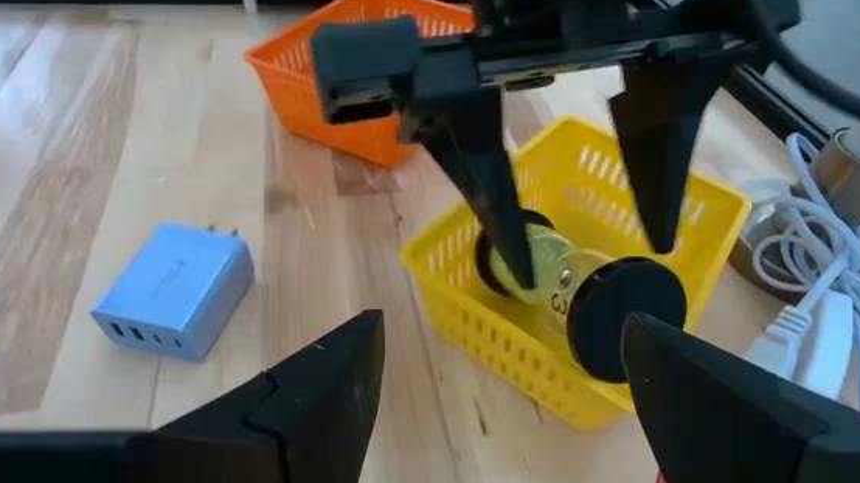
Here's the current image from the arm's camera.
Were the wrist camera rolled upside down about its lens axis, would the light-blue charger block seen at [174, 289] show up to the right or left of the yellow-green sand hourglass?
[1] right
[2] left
1
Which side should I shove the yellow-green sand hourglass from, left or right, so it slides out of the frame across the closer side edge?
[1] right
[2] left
2
